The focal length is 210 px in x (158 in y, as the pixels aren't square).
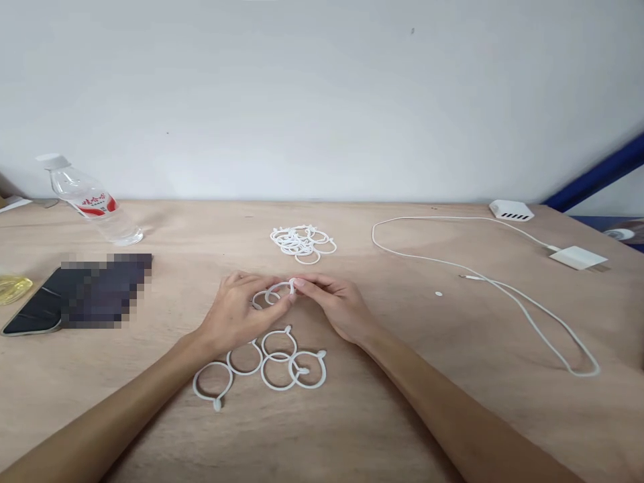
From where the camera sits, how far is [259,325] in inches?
8.48

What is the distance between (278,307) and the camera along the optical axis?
23.2 cm

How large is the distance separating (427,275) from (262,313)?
0.302m

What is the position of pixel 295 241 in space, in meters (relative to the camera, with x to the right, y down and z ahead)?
(-0.055, -0.001, 0.412)

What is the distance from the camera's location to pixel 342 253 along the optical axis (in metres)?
0.430

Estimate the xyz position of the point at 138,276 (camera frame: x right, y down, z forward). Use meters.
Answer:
(-0.330, 0.086, 0.302)

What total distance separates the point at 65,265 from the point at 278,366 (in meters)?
0.391

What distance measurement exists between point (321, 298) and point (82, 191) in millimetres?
445

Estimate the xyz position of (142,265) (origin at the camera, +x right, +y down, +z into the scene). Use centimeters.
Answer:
(-33.0, 6.2, 31.1)

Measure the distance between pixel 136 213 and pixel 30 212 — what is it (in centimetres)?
31.1

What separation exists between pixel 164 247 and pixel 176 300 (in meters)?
0.158

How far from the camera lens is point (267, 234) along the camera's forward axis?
1.441ft

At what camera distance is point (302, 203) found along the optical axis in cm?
57.8

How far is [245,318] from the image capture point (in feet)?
0.690

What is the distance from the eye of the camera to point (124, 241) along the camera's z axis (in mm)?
346

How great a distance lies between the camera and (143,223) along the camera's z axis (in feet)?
1.327

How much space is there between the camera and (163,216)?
1.444 ft
